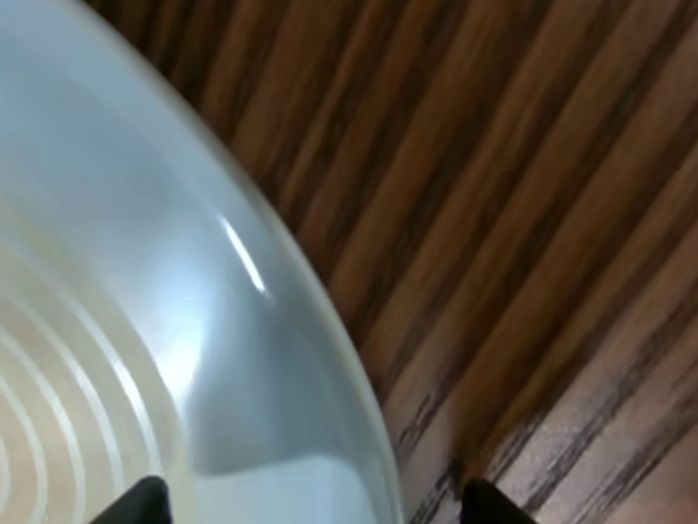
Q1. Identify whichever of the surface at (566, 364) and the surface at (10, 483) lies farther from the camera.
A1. The surface at (10, 483)

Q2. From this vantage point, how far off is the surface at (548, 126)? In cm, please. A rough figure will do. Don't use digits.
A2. Eight centimetres

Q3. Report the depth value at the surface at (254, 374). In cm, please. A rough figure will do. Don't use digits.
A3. Nine centimetres

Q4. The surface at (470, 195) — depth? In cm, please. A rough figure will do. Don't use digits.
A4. Eight centimetres

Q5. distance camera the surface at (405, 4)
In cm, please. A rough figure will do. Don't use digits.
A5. Seven centimetres

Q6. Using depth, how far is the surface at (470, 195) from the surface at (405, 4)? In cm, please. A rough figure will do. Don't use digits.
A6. Two centimetres

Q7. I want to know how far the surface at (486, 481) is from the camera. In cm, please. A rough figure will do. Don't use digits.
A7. Nine centimetres

